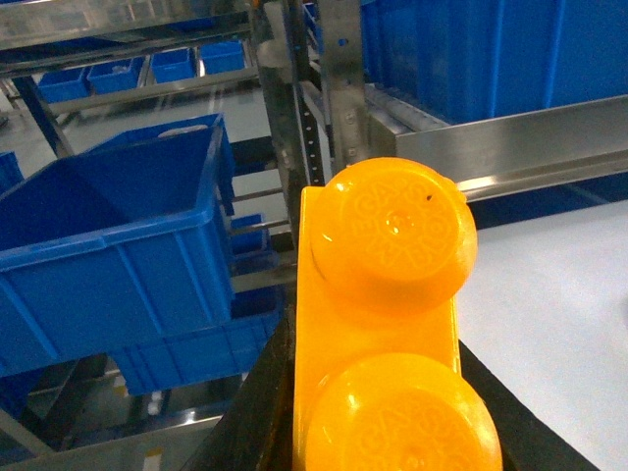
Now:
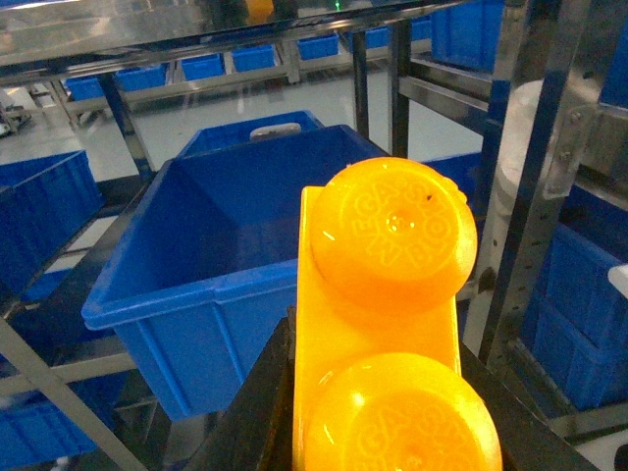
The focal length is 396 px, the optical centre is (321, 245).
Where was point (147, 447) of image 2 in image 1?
[46, 421]
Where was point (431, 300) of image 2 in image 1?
on the gripper
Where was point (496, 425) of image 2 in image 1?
on the gripper
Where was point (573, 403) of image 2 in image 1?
hidden
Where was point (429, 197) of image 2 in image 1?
moved
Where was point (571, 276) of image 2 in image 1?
hidden
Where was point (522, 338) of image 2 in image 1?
hidden
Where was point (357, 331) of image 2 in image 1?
moved
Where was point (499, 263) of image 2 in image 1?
hidden
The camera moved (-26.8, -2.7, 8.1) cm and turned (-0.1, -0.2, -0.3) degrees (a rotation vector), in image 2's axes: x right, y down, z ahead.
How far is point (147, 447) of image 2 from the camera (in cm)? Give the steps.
In image 1: (46, 421)
Lens distortion: small
With the camera's turn undone = (46, 421) rotated by (0.1, 0.2, 0.3) degrees = (47, 418)
Disparity in x = 47 - 147 = -100 px
Pixels from centre = 47 - 321 = -274 px
Depth = (focal length × move right - pixels from centre × move ahead) / disparity = (396 × (-26.8) - (-274) × 8.1) / (-100) = (-10612.8 - (-2219.4)) / (-100) = -8393.4 / (-100) = 83.9 cm
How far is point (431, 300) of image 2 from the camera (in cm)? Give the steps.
In image 1: it moves with the camera, so can't triangulate
Estimated depth ≈ 6.6 cm
